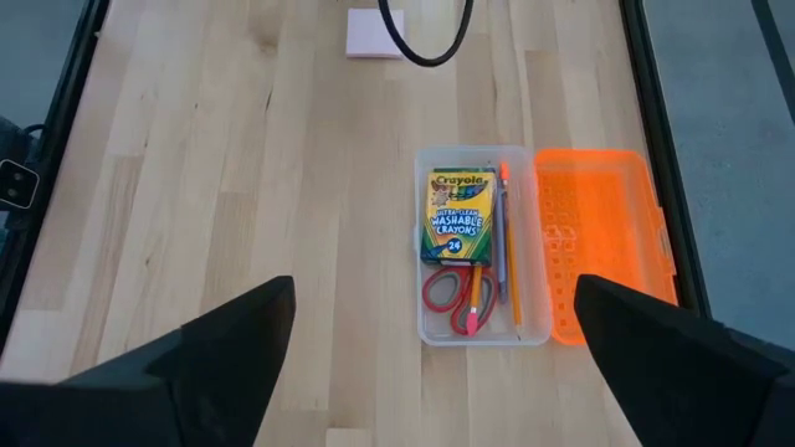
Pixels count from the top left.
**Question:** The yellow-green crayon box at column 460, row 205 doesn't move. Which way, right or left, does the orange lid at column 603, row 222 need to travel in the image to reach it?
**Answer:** left

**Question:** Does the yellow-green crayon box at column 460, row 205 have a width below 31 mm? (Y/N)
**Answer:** N

